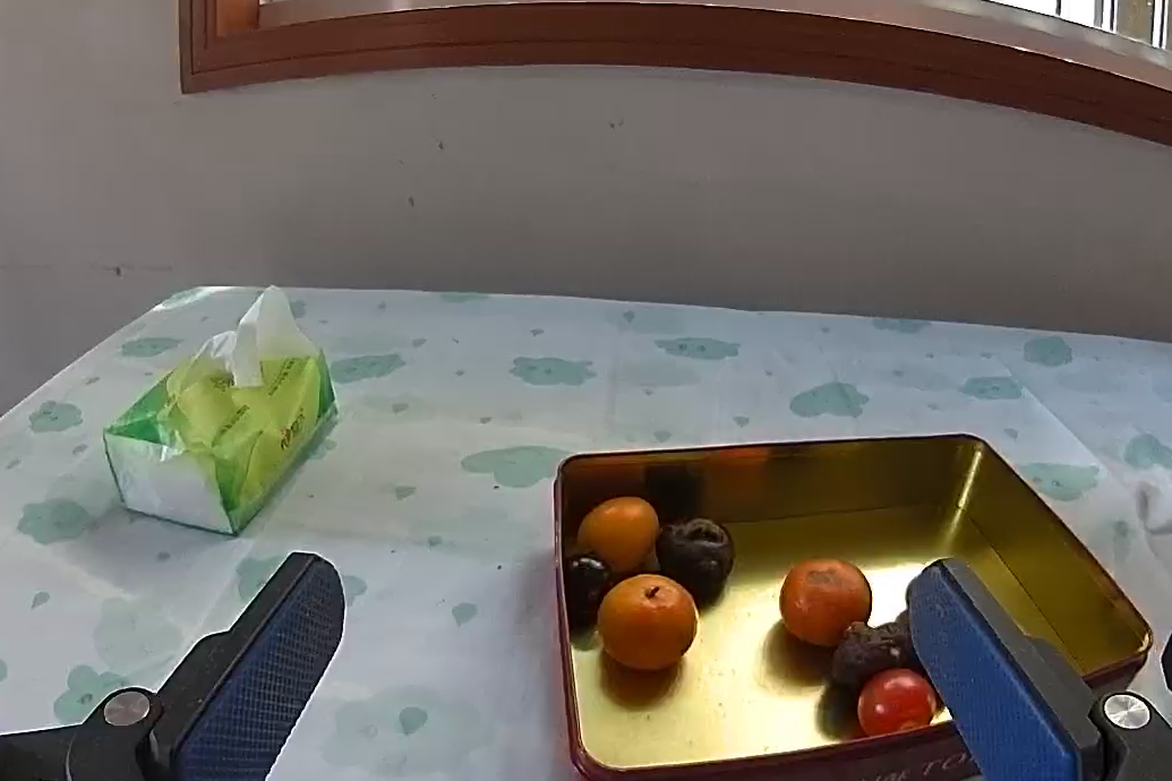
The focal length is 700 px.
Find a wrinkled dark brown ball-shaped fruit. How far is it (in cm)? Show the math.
Location: (693, 550)
Edges: (666, 528), (726, 578)
Size in pixels = √((726 − 666)² + (578 − 528)²) = 78 px
Physical size ≈ 3.7 cm
Distance from the camera = focal length × physical size ÷ size in pixels = 700 × 3.7 ÷ 78 = 33.2 cm
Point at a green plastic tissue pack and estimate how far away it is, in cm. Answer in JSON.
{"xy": [228, 422], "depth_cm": 33.7}
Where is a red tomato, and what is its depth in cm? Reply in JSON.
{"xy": [895, 698], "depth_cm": 22.6}
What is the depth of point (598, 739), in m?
0.240
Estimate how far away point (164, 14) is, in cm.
68.1
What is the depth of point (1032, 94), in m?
0.625
